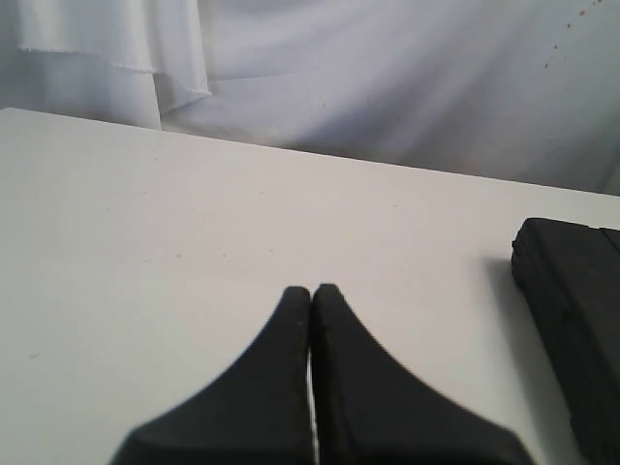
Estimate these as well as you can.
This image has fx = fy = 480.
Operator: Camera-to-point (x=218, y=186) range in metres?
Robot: 0.583 m
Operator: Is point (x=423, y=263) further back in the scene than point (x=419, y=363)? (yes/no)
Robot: Yes
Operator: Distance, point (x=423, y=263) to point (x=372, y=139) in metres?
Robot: 0.414 m
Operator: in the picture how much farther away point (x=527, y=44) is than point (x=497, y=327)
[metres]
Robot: 0.360 m
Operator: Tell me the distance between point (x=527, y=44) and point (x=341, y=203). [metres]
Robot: 0.449 m
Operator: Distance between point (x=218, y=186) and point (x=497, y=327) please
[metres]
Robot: 0.347 m
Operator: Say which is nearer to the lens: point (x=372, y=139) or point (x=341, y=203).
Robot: Point (x=341, y=203)
